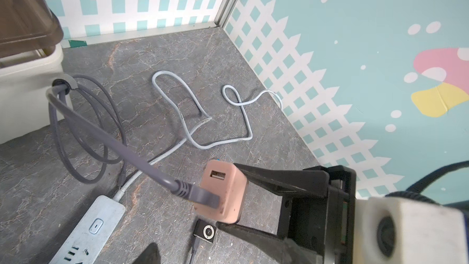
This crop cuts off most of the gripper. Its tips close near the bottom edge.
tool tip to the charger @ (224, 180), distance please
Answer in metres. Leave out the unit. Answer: 0.048
